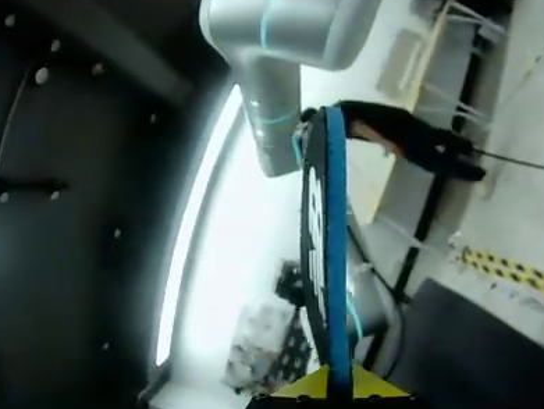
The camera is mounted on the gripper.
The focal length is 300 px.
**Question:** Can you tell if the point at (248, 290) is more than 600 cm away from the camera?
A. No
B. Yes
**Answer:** A

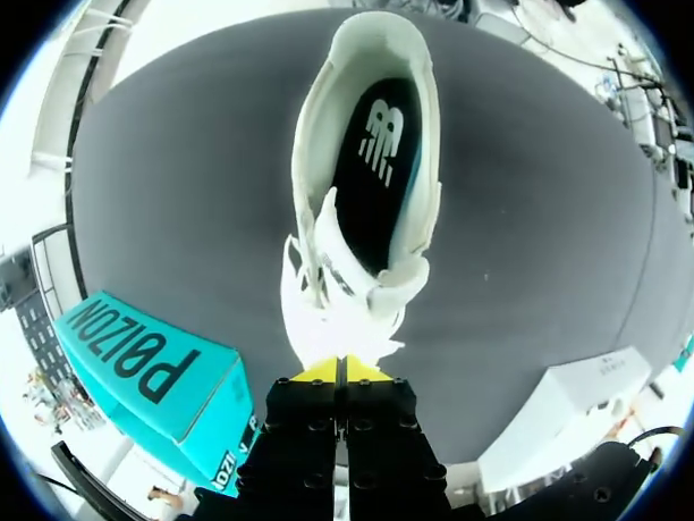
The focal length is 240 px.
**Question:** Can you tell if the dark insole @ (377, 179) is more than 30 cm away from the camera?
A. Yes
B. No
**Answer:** B

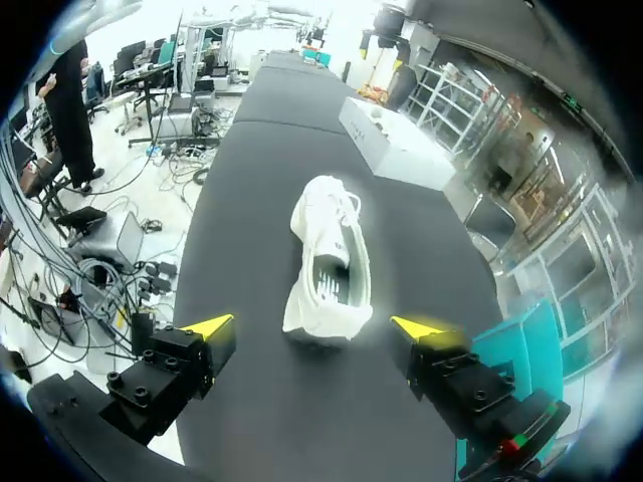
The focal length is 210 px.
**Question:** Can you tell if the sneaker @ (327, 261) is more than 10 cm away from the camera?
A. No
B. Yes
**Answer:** B

